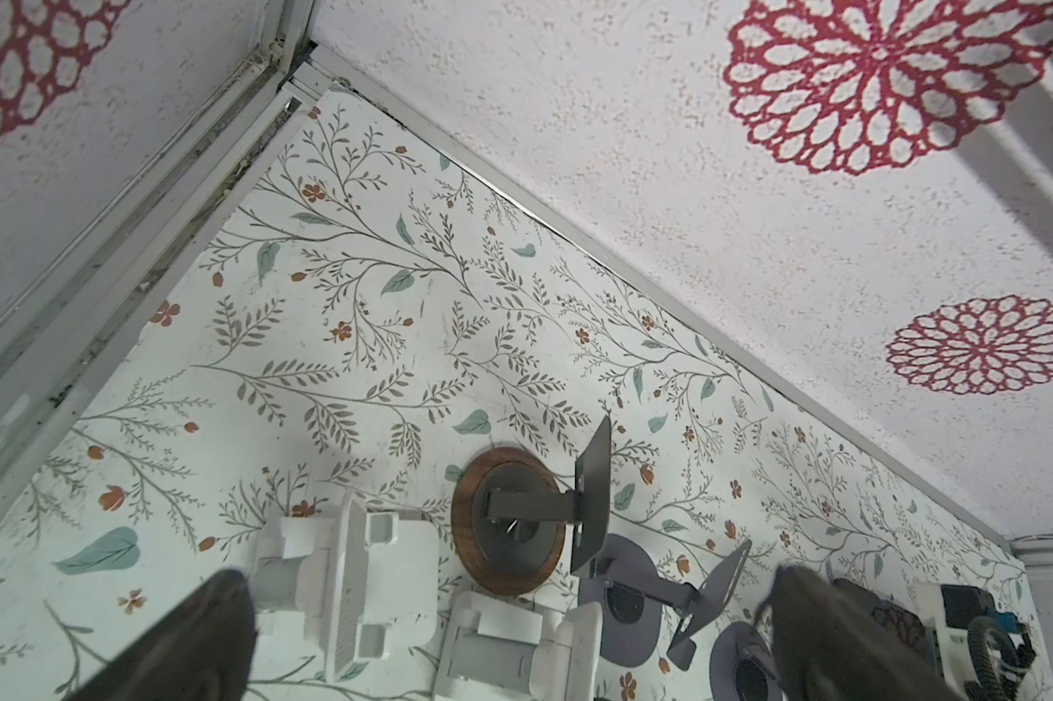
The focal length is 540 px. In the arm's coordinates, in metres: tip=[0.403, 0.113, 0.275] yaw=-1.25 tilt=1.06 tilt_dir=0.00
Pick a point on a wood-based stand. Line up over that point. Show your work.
Wood-based stand: pixel (466, 530)
Going straight down, the gripper lands at: (315, 608)
Error right in the picture ~ 0.113 m
Error up in the picture ~ 0.043 m
Picture right, in the arm's axes = (cos(yaw), sin(yaw)) = (cos(-1.25), sin(-1.25)) = (0.315, -0.949)
Picture up, in the arm's axes = (-sin(yaw), cos(yaw)) = (0.949, 0.315)
Move = error right * picture right + error up * picture up = 0.113 * (0.315, -0.949) + 0.043 * (0.949, 0.315) = (0.076, -0.094) m
Target = tip + move = (0.403, 0.113) + (0.076, -0.094) = (0.479, 0.019) m
Distance to move = sqrt(0.076**2 + (-0.094)**2) = 0.121 m
Lined up already (within 0.02 m)? 0.121 >= 0.02, so no
